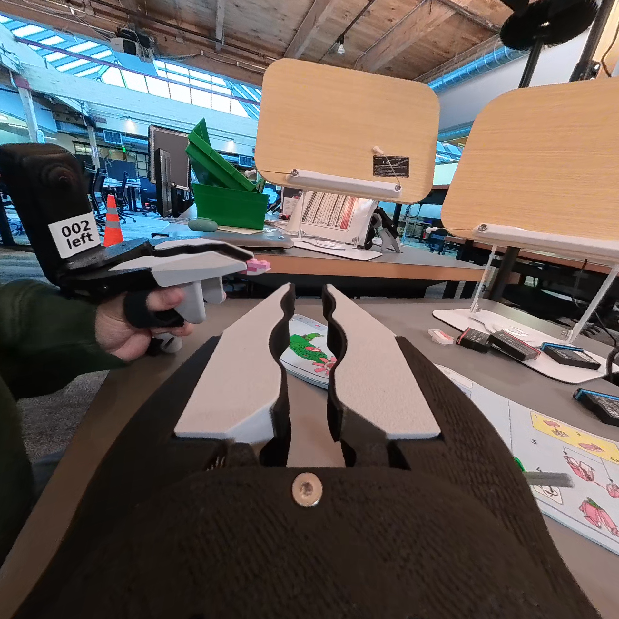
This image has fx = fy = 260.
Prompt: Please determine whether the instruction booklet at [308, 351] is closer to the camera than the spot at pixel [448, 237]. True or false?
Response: True.

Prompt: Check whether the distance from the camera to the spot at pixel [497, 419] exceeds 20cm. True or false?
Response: True.

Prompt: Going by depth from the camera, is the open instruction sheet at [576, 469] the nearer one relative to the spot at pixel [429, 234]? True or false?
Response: True.

